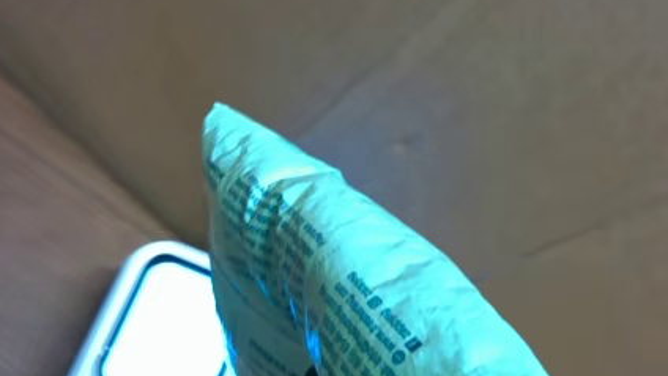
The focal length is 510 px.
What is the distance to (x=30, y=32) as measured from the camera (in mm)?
389

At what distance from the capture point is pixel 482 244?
300 millimetres

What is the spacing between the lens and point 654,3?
19.8 cm

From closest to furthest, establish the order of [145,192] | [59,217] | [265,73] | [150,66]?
1. [265,73]
2. [150,66]
3. [59,217]
4. [145,192]

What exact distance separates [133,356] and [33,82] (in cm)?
24.1

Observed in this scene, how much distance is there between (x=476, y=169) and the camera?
276mm

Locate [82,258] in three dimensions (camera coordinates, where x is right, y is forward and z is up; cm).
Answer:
(-17.7, 37.9, -5.1)

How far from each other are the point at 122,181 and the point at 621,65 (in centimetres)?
36.3

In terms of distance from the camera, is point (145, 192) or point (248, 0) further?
point (145, 192)

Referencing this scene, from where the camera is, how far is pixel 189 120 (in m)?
0.36

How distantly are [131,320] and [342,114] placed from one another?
169 millimetres

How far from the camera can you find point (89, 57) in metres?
0.37

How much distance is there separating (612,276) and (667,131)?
91 mm

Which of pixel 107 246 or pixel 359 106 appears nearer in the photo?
pixel 359 106

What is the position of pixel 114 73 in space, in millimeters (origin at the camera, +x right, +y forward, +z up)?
(-150, 371, 79)

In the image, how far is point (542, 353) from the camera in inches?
12.66

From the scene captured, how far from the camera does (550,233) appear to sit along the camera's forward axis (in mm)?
274

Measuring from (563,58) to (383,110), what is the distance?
3.87 inches

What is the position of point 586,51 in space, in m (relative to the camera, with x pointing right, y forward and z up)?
(0.113, 0.220, 0.061)

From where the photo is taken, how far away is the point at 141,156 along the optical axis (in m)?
0.41

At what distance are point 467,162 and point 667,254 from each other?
4.52 inches

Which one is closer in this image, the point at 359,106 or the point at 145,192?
the point at 359,106

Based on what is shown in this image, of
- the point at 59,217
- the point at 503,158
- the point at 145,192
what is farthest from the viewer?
the point at 145,192
